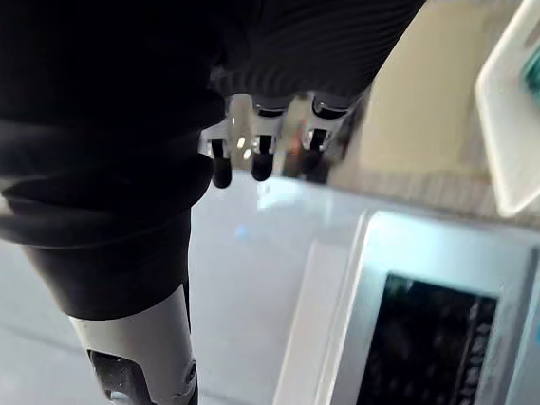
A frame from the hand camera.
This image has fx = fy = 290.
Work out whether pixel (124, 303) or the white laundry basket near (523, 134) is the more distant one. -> the white laundry basket near (523, 134)
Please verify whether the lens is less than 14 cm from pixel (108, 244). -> yep
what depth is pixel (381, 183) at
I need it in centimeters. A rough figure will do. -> 66 cm
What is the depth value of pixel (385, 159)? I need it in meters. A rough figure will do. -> 0.67 m
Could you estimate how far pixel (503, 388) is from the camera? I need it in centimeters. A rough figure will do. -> 22 cm
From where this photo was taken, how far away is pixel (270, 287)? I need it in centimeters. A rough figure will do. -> 79 cm
